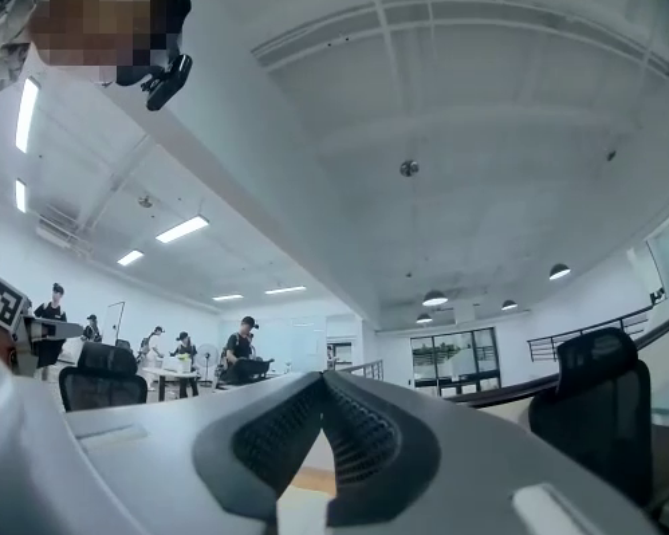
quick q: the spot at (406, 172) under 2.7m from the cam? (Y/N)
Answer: Y
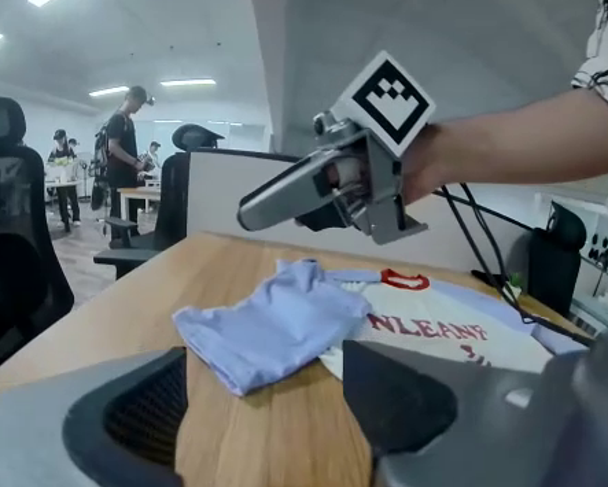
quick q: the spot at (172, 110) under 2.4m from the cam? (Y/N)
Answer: N
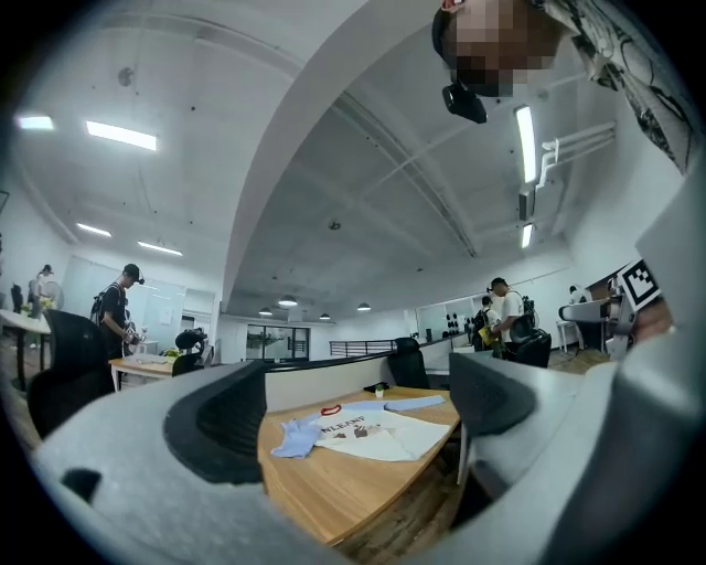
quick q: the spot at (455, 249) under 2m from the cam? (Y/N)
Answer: N
